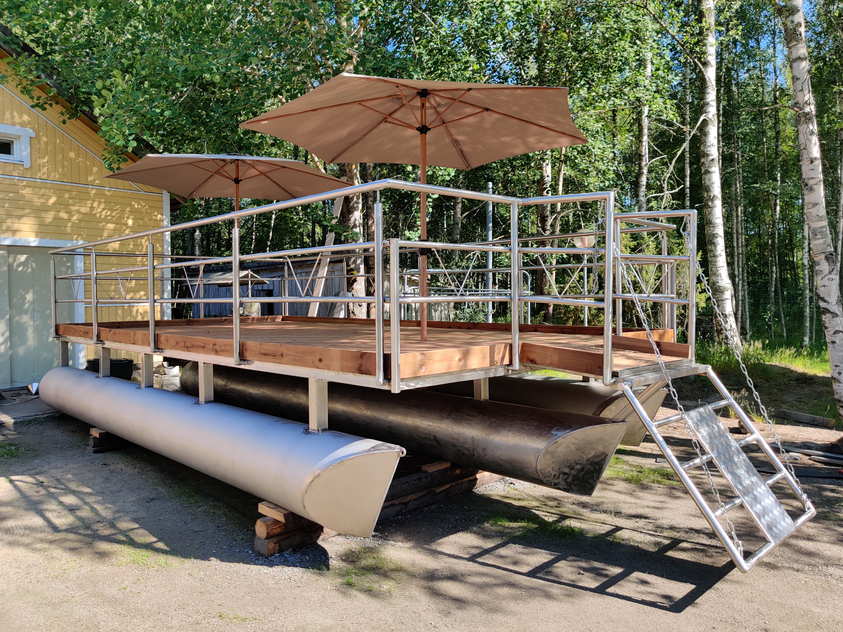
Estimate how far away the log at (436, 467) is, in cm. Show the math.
Edges: (421, 469), (450, 462)
Physical span ≈ 23.4 cm
Span in the image = √((450 - 421)² + (469 - 462)²) = 30 px
Focal length ≈ 660 px
Depth = focal length · physical span / span in the image = 660 · 23.4 / 30 = 514.8 cm
